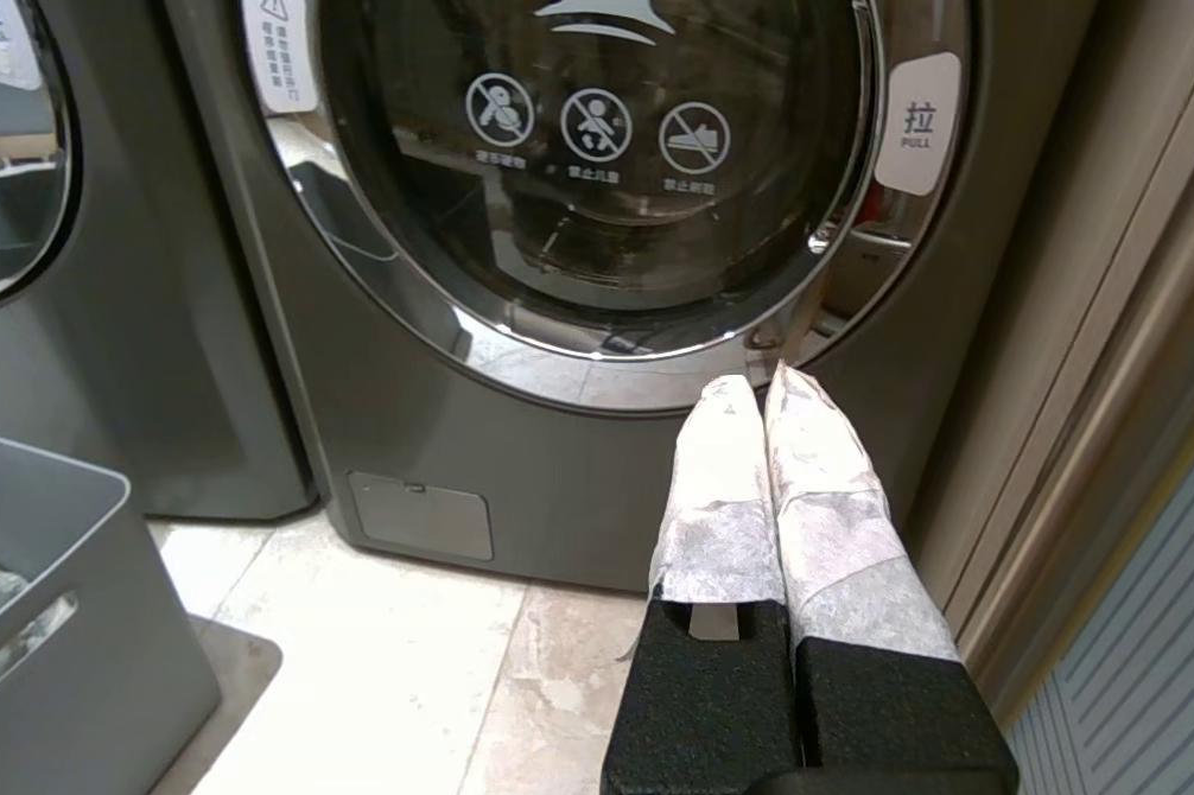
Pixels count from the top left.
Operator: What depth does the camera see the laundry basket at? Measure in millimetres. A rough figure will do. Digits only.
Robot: 584
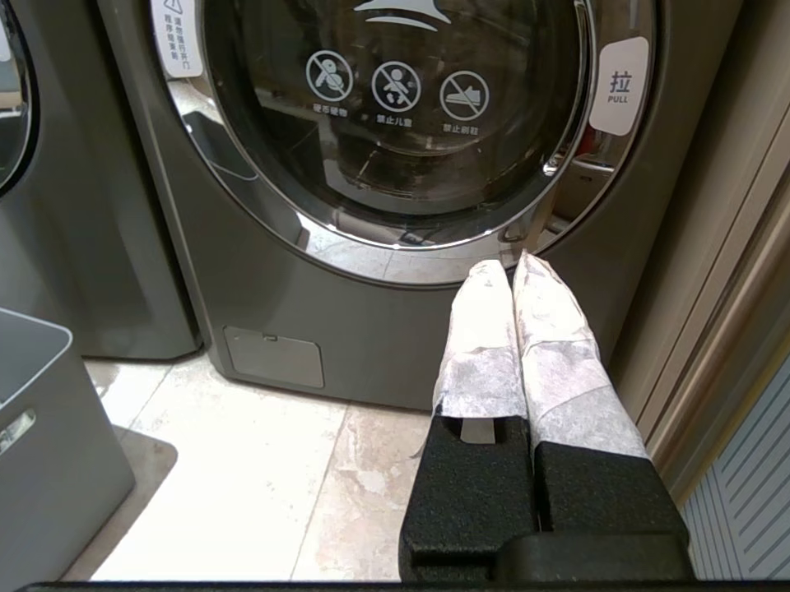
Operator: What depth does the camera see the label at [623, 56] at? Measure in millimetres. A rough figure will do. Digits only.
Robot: 550
